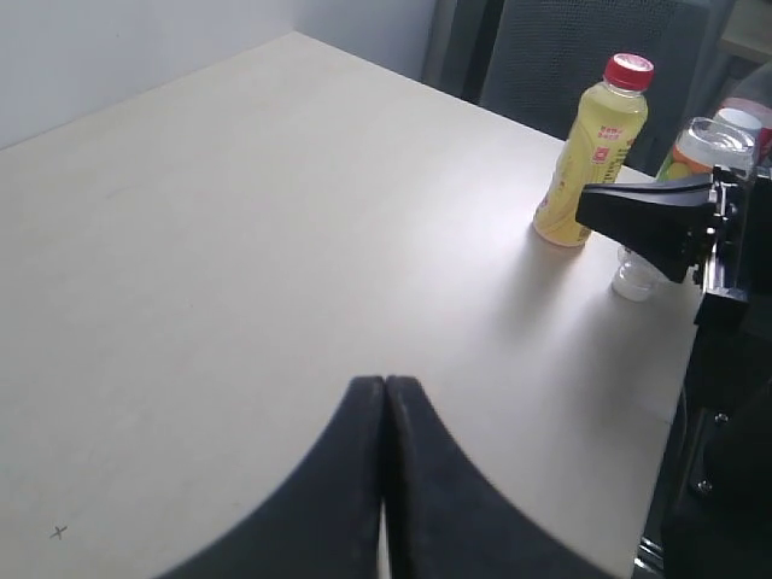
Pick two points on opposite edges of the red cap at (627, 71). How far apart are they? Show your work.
Physical size ≈ 4.2 cm
Edge pixels: (606, 64), (651, 79)
Size in pixels = √((651 − 606)² + (79 − 64)²) = 47 px
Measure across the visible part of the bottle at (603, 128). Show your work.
Physical size ≈ 19.8 cm
Edge pixels: (548, 240), (639, 56)
Size in pixels = √((639 − 548)² + (240 − 56)²) = 205 px
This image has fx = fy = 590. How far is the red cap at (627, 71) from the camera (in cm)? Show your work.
Distance = focal length × physical size / size in pixels = 590 × 4.2 / 47 = 52.7 cm
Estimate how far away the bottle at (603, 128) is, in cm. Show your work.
Distance = focal length × physical size / size in pixels = 590 × 19.8 / 205 = 57.0 cm
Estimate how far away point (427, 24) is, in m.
1.443
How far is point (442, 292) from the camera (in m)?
0.565
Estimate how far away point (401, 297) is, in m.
0.552
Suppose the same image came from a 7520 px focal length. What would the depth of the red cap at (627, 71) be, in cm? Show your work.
Distance = focal length × physical size / size in pixels = 7520 × 4.2 / 47 = 672.0 cm
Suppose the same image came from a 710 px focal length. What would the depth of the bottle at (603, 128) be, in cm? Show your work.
Distance = focal length × physical size / size in pixels = 710 × 19.8 / 205 = 68.6 cm
